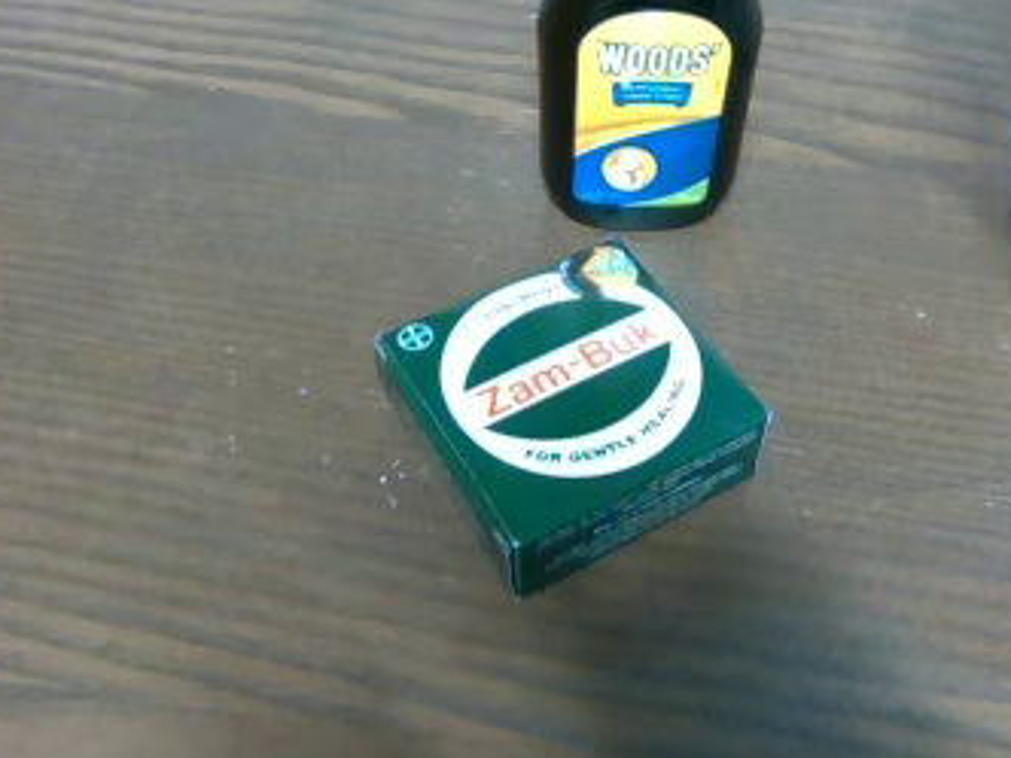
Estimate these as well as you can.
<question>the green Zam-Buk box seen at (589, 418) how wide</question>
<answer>6.2 centimetres.</answer>
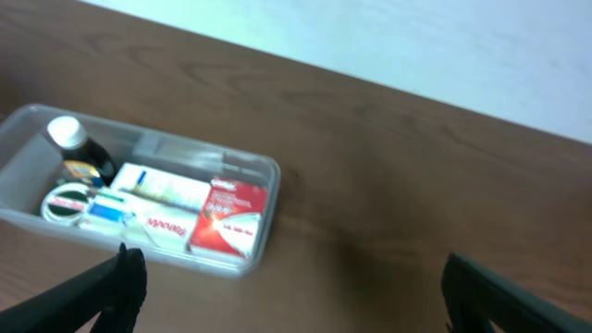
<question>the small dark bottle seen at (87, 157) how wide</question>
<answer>4.4 centimetres.</answer>
